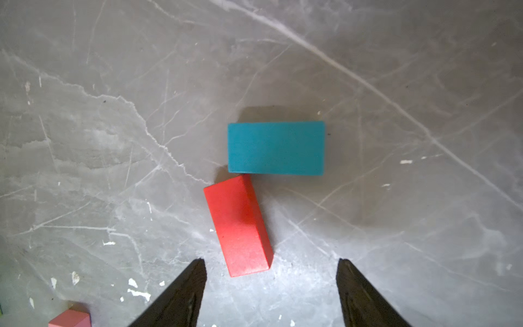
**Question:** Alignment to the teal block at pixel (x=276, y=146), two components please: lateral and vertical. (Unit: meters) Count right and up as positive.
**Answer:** [0.005, 0.047]

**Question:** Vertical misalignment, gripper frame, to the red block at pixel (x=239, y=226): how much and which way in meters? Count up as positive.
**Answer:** 0.001

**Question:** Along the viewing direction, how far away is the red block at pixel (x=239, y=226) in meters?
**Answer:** 0.120

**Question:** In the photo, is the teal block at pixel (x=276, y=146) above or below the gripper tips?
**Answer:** above

